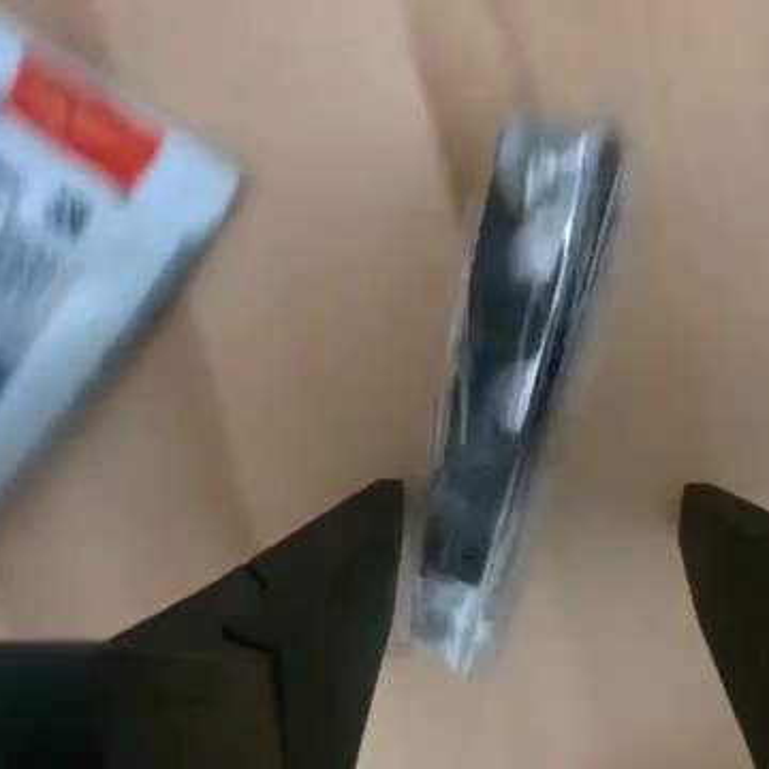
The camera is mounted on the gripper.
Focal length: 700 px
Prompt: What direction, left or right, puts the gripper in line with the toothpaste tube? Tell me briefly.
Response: Left for the toothpaste tube.

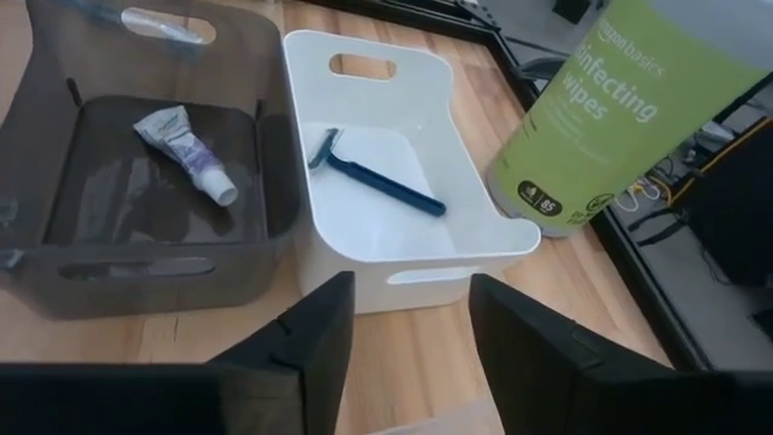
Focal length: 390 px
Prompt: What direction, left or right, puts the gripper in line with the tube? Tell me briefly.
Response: Left for the tube.

